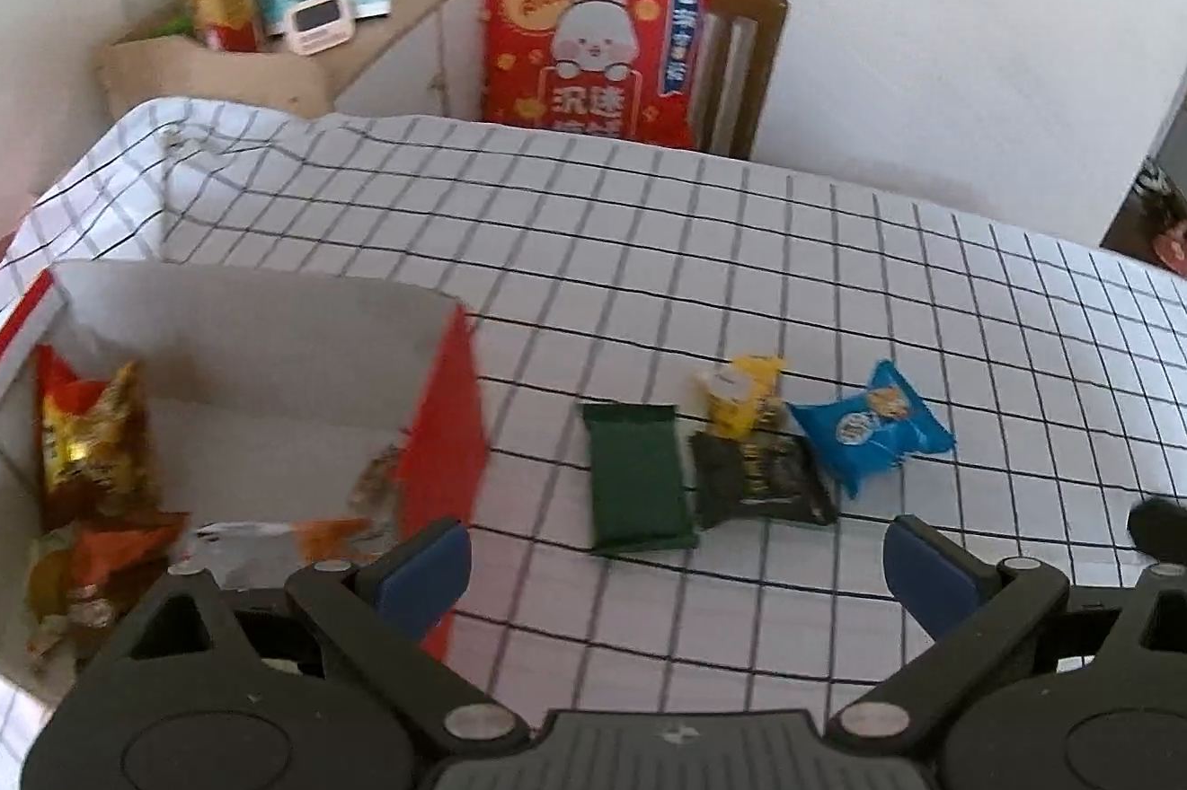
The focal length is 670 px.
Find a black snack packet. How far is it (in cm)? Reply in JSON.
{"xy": [763, 476], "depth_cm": 32.1}
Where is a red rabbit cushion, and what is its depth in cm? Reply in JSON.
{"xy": [593, 46], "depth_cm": 92.0}
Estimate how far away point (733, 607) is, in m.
0.305
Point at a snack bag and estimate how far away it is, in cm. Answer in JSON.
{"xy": [863, 435], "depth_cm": 34.0}
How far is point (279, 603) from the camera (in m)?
0.081
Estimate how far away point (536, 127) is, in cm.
98.6
